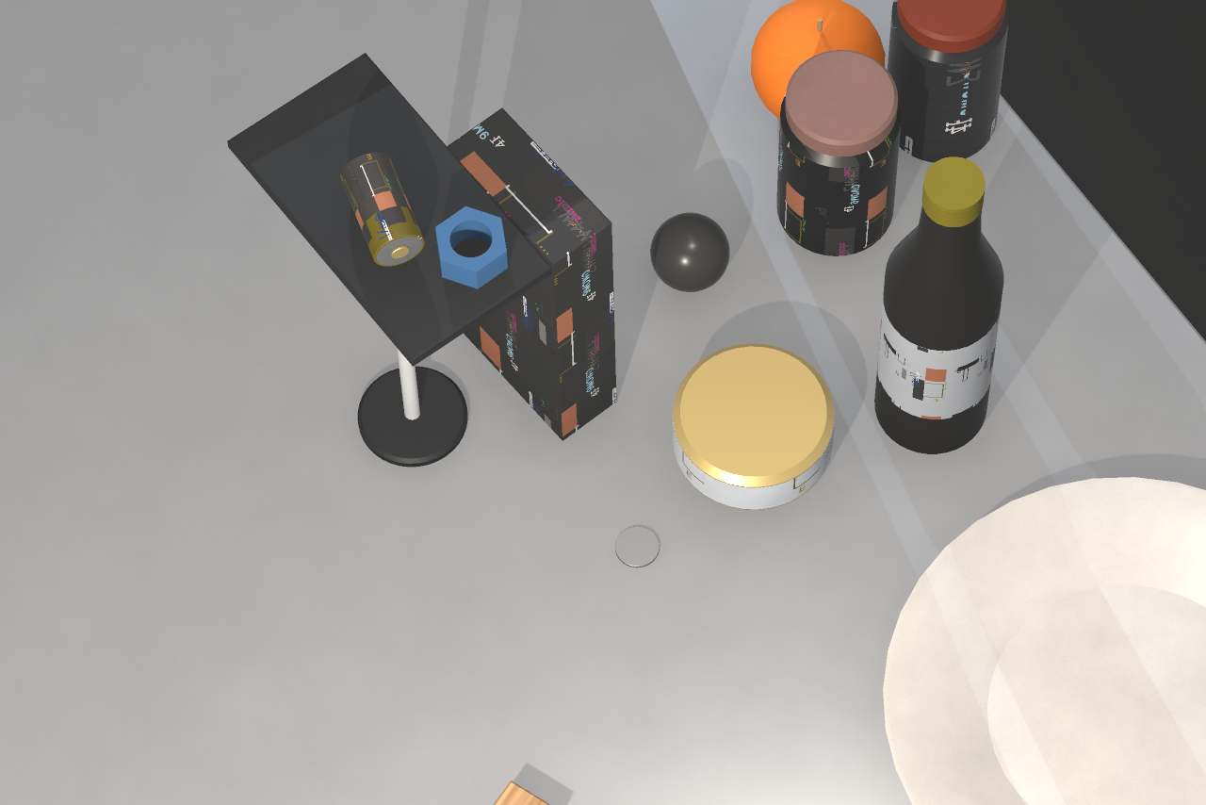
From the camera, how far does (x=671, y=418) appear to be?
2.365m

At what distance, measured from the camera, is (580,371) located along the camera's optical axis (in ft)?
7.574

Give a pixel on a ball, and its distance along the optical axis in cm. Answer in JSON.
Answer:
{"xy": [690, 252], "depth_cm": 236.6}

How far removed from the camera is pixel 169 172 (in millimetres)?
2441

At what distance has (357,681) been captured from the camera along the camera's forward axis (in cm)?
229.7

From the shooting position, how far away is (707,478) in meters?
2.319

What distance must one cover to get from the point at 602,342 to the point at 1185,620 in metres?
0.334

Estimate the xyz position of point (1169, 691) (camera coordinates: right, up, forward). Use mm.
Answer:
(291, -148, 2283)

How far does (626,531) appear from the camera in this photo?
2.332 metres

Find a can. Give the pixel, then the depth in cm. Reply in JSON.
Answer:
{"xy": [753, 426], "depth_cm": 232.3}

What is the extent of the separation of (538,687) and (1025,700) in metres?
0.250

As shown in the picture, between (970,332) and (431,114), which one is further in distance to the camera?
(431,114)

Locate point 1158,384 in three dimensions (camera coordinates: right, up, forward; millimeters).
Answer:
(296, 10, 2370)

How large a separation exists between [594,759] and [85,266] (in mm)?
402

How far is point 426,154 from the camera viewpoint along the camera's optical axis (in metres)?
2.177

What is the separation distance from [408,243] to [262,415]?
0.265 m

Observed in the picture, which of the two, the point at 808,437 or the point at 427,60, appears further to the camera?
the point at 427,60

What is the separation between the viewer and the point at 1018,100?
322.8 centimetres
